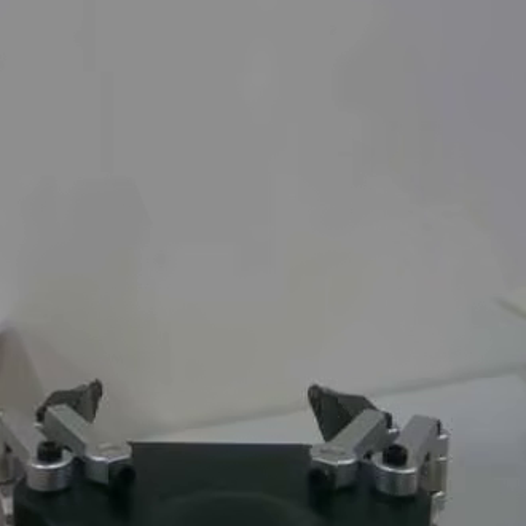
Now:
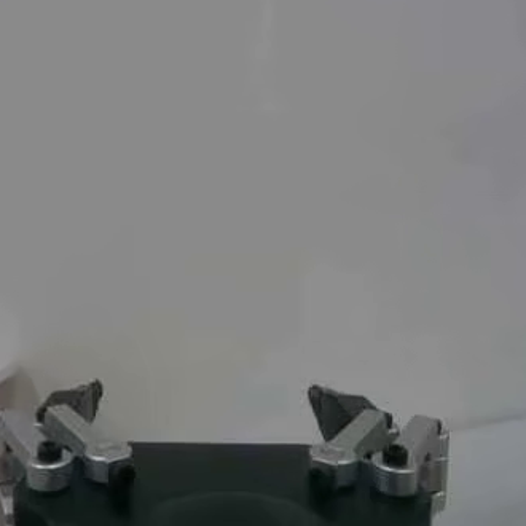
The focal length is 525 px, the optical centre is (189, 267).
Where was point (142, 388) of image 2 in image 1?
[129, 345]
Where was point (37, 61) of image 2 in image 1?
[25, 19]
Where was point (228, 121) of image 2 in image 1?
[216, 83]
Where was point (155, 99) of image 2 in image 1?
[143, 60]
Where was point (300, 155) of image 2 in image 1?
[286, 118]
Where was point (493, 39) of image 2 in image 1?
[478, 4]
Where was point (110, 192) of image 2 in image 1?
[99, 152]
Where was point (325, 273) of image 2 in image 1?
[308, 235]
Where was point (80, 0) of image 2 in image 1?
out of view
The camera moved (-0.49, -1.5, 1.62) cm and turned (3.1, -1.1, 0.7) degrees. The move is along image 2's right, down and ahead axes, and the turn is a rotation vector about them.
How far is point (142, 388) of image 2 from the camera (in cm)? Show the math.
Match in image 1: (129, 345)
Lens distortion: small
Without the rotation = (129, 345) rotated by (-3.1, 1.1, -0.7) degrees = (140, 375)
Disparity in y = 375 - 388 = -13 px
Pixels from centre = 375 - 267 = 108 px
Depth = (focal length * move down - pixels from centre * move ahead) / disparity = (525 * (-1.5) - 108 * 1.62) / (-13) = (-787.5 - 174.96) / (-13) = -962.46 / (-13) = 74.0 cm
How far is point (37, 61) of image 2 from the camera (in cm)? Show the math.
Match in image 1: (25, 19)
Lens distortion: small
Without the rotation = (25, 19) rotated by (-3.1, 1.1, -0.7) degrees = (37, 56)
Disparity in y = 56 - 61 = -5 px, too small to triangulate
Estimated depth ~ 72.1 cm
